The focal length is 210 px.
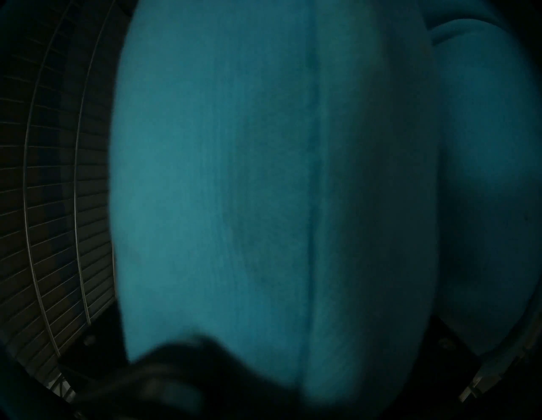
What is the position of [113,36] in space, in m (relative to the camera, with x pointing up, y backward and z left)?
(0.232, -0.209, 0.210)

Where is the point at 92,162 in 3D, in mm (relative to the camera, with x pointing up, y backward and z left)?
(60, -237, 233)

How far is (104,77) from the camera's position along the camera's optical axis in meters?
0.222

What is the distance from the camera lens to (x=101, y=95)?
0.746 ft

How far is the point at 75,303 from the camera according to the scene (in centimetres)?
22.1

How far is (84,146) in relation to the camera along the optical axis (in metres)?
0.217

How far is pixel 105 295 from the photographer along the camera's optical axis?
0.956 feet

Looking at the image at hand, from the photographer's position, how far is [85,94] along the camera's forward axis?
0.651ft

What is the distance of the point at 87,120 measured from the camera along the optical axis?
21.3cm

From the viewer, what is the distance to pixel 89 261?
25.1 cm

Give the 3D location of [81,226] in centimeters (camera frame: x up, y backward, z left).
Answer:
(-2.4, -23.1, 24.4)

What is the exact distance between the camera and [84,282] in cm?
24.1
